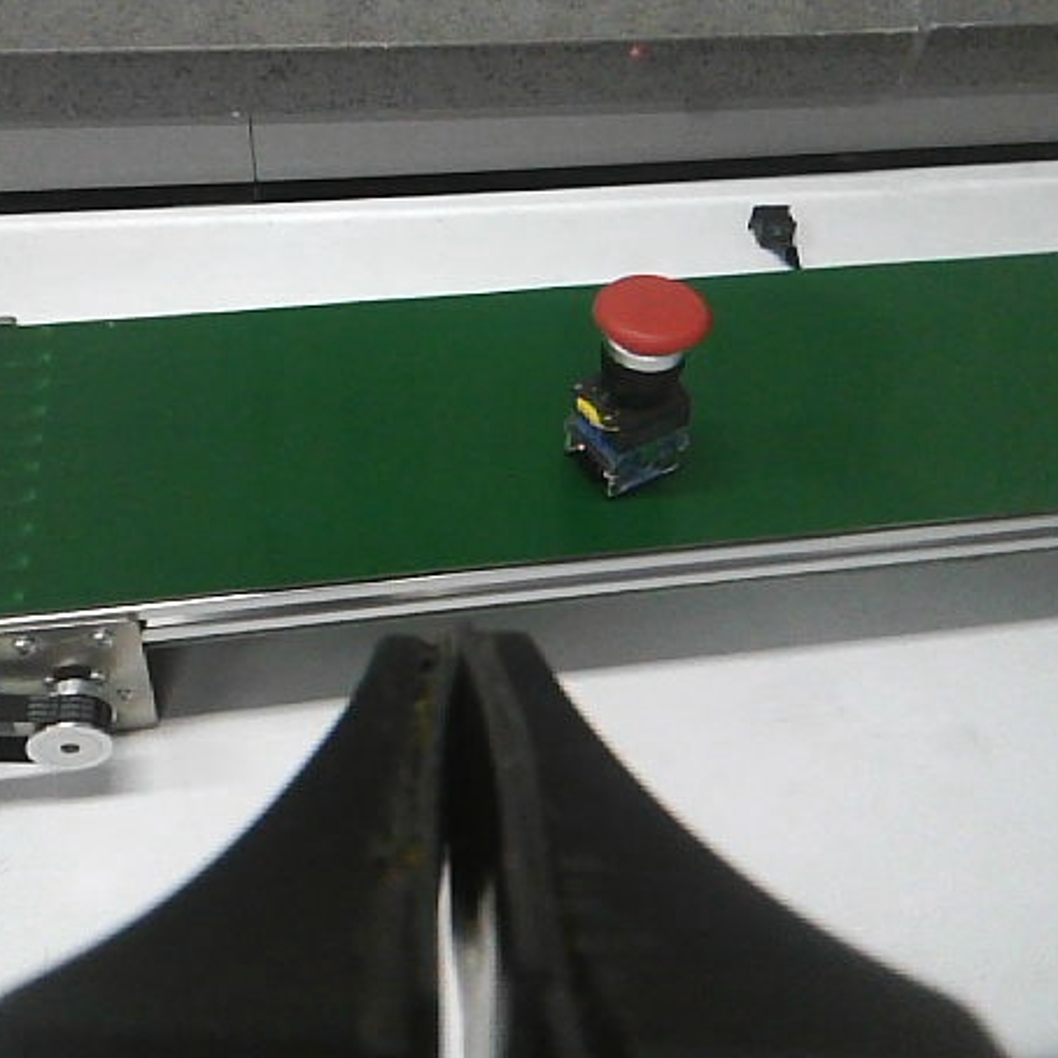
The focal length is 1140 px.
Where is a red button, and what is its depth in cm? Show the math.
Pixel: (651, 313)
Edge pixels: (595, 315), (711, 315)
Apparent size = 711 − 595 = 116 px
Physical size ≈ 3.8 cm
Distance = focal length × physical size ÷ apparent size = 1140 × 3.8 ÷ 116 = 37.3 cm
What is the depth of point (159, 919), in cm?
6.6
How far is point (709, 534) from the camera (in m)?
0.405
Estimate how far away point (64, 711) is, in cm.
37.4
